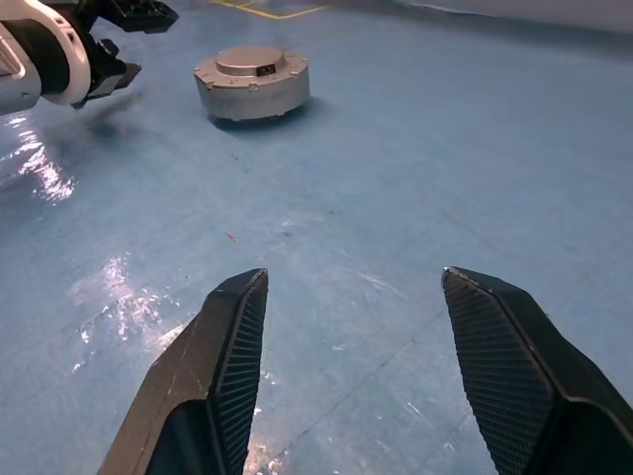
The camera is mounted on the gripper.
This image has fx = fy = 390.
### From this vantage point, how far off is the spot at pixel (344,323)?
7in.

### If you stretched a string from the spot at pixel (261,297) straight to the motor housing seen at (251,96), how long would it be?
10in.

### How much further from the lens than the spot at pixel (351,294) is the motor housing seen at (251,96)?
5in.

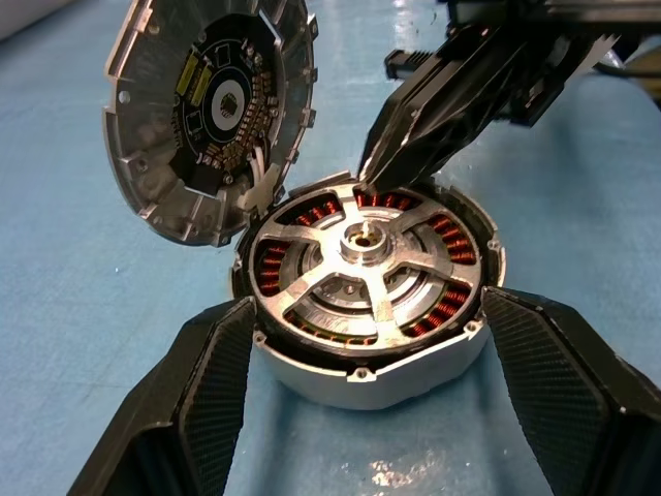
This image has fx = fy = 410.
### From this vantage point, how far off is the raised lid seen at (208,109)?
5in.

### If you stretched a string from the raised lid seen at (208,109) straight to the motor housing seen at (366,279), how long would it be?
3in.

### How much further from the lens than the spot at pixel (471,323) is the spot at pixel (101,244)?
3in.

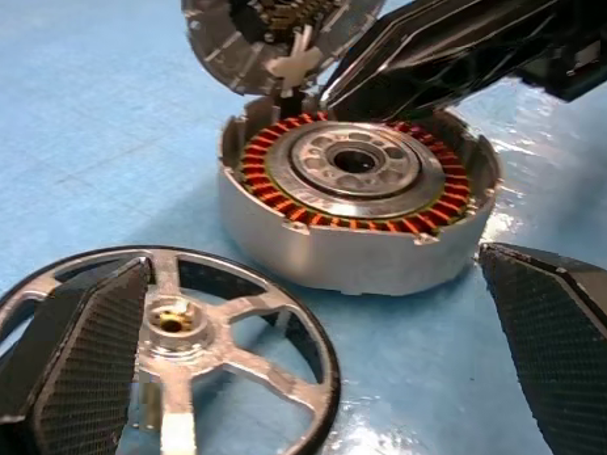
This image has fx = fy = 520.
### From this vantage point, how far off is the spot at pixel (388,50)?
6in.

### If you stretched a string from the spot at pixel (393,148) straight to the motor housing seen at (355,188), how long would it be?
1in.

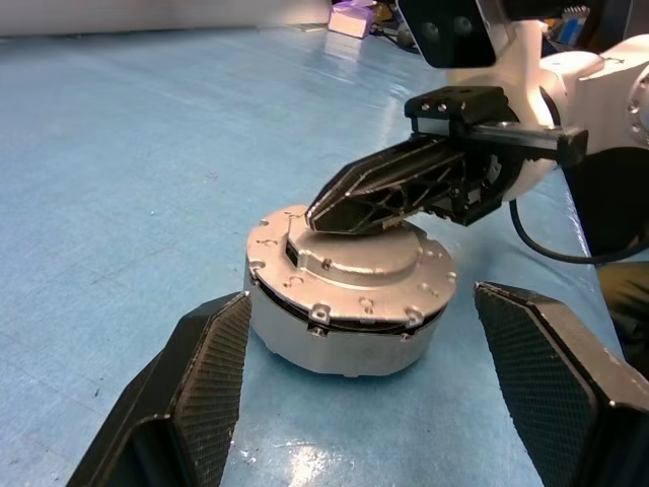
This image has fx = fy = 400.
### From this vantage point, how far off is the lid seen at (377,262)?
6in.

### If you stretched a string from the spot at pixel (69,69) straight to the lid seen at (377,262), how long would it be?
16in.

